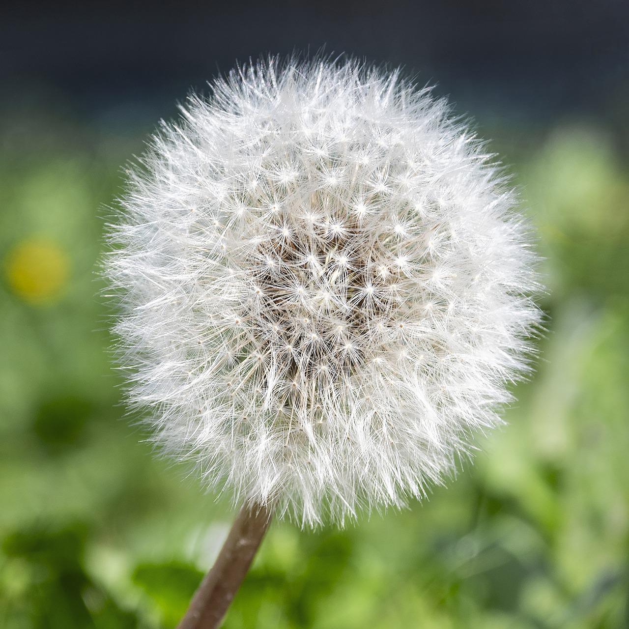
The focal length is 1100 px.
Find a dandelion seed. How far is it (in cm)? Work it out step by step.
Location: (320, 289)
Edges: (292, 63), (348, 516)
Apparent size = sqrt((348 - 292)**2 + (516 - 63)**2) = 456 px
Actual size ~ 4.5 cm
Distance = focal length * actual size / apparent size = 1100 * 4.5 / 456 = 10.9 cm
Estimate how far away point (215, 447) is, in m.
0.107
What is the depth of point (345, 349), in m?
0.106
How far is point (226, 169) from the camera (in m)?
0.111
